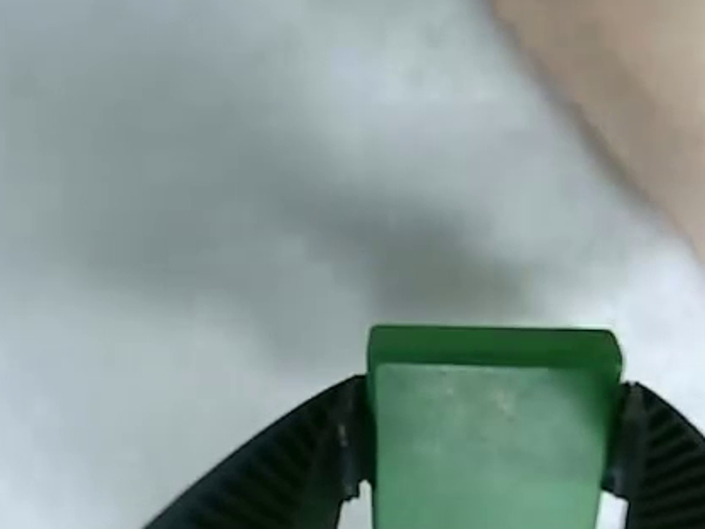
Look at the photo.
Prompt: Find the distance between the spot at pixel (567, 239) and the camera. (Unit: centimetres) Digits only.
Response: 12.3

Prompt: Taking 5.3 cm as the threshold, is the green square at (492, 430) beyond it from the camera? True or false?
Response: True

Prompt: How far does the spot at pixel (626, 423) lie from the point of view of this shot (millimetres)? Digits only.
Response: 110

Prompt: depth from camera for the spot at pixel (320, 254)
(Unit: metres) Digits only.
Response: 0.130

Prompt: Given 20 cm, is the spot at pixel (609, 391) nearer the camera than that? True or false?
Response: True

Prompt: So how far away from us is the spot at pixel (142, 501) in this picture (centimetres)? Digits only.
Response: 16.5

